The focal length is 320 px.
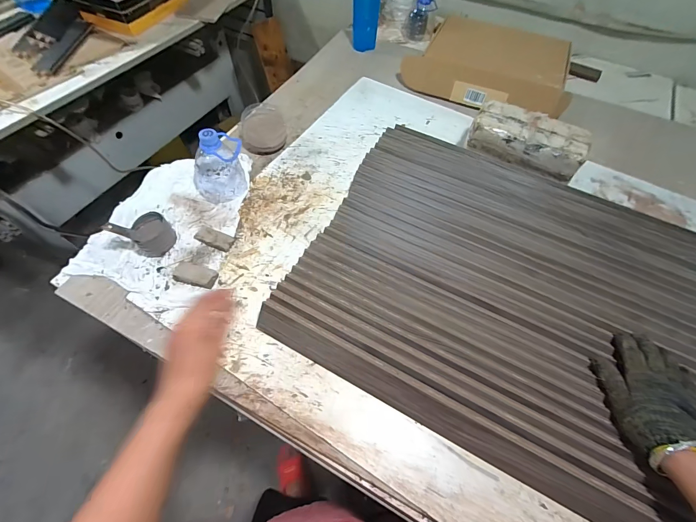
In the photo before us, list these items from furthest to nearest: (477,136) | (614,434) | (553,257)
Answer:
1. (477,136)
2. (553,257)
3. (614,434)

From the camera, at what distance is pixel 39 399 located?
1.31 metres

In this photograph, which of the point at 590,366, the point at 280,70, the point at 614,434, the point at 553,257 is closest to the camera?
the point at 614,434

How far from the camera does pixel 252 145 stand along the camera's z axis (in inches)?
29.37

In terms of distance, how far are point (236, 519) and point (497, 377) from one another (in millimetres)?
1221

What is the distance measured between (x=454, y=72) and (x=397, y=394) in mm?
839

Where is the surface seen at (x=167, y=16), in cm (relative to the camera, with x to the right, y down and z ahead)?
(-64.1, -86.7, 112.3)

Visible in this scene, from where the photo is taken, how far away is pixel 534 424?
1.408ft

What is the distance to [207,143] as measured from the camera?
23.15 inches

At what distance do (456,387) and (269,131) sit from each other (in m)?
0.66

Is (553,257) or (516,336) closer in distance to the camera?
(516,336)

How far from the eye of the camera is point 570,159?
640 mm

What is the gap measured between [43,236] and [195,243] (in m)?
1.19

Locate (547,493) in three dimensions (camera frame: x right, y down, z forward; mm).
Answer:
(266, 310, 422)

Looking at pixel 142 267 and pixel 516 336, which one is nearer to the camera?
pixel 516 336

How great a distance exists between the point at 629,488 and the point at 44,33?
1756 millimetres

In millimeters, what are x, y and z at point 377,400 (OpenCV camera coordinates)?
(45, 210, 478)

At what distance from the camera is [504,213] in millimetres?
643

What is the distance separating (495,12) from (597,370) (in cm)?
133.0

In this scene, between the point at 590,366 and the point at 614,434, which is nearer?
the point at 614,434

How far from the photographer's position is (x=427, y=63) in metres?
0.86

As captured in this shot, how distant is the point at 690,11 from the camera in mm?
865

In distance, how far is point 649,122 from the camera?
84.6cm
